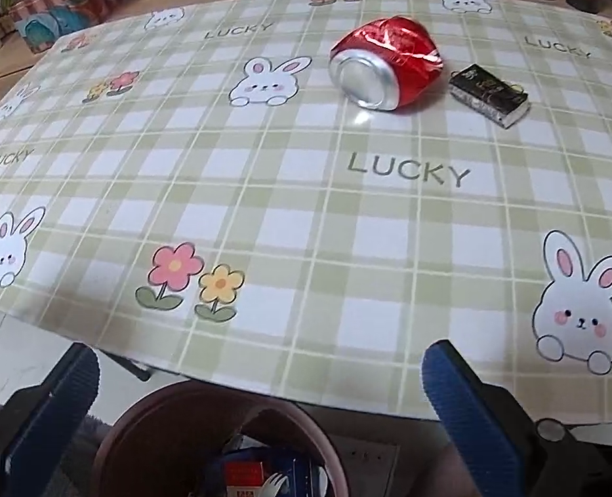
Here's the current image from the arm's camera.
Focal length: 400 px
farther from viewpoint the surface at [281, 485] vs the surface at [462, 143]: surface at [281, 485]
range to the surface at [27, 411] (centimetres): 6.8
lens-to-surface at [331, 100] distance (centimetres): 35.3
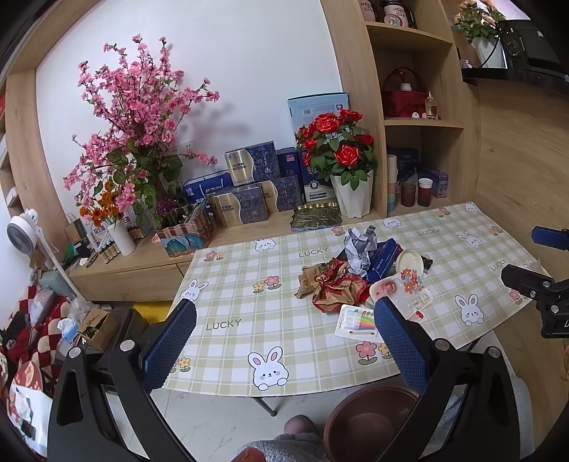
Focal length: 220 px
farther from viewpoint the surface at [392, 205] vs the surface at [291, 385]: surface at [392, 205]
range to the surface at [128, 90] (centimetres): 58.8
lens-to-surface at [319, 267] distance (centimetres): 50.2
